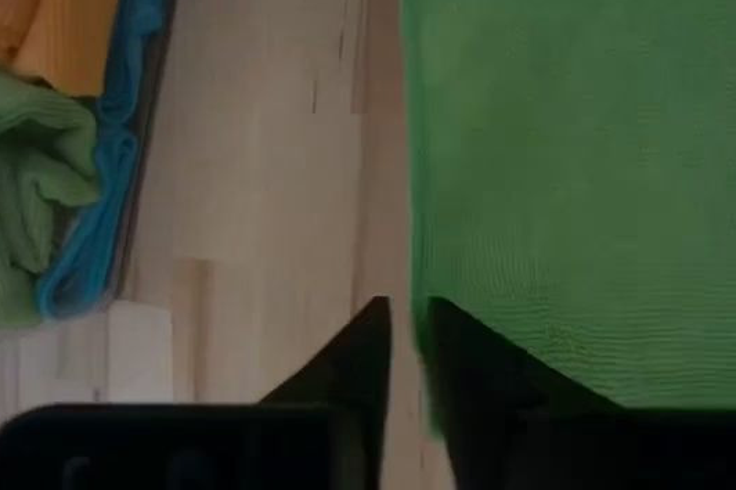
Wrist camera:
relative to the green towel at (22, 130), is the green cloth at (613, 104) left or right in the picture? Right.
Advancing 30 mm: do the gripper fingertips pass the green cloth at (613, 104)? No.
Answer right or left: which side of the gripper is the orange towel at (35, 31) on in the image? Left.
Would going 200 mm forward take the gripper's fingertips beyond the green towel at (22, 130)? Yes.
